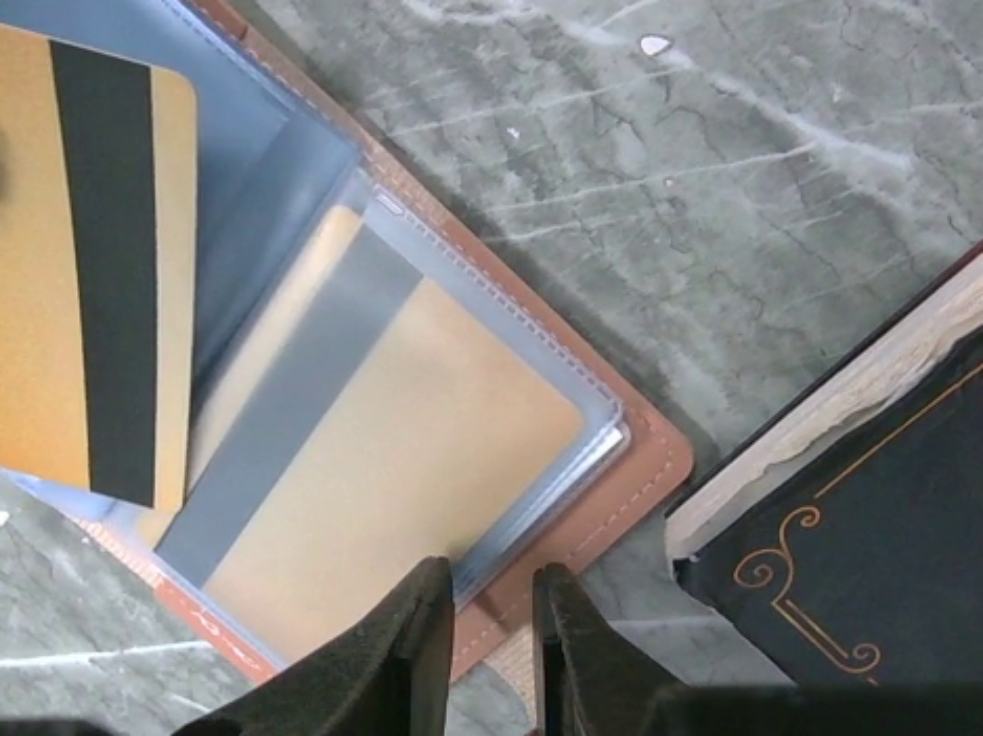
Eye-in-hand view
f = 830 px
To grasp the grey strip near (x=365, y=292), what opening width is needed? Approx. 12 millimeters
How far is the black book from where the picture was taken? Approx. 120 millimeters
